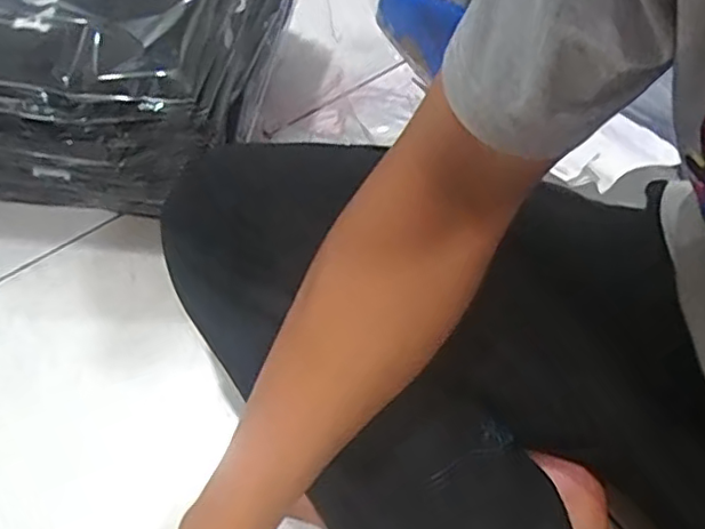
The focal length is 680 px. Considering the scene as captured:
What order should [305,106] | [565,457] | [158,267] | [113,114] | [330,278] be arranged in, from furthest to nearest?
[305,106] → [158,267] → [113,114] → [565,457] → [330,278]

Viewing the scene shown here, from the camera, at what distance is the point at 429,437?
0.42m

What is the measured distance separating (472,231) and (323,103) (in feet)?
1.36

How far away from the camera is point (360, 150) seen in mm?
491

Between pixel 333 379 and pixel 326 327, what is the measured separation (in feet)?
0.09

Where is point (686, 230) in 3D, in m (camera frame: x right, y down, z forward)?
(0.191, -0.019, 0.413)

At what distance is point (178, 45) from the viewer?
52.0 cm

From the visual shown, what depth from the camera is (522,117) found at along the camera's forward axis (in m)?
0.31

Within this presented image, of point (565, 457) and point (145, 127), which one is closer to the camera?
point (565, 457)

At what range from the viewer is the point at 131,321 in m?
0.58

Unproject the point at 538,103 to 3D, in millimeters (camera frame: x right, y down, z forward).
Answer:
(79, -69, 305)

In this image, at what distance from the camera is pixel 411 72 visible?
0.77 meters

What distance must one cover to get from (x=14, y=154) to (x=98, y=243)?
0.366 ft

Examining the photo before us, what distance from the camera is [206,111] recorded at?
502 millimetres

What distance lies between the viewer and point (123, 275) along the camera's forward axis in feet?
1.96

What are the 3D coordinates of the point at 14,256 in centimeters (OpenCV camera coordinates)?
(-32.7, -0.8, 62.5)

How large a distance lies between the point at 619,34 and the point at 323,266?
17.5 cm

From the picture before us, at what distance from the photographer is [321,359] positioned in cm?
35.2

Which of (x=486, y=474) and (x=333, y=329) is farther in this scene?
(x=486, y=474)

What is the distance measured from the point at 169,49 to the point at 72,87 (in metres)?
0.08

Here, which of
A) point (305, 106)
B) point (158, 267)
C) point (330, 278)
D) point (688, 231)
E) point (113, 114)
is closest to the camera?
point (330, 278)

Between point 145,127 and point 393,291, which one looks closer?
point 393,291

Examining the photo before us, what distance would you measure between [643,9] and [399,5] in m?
0.54
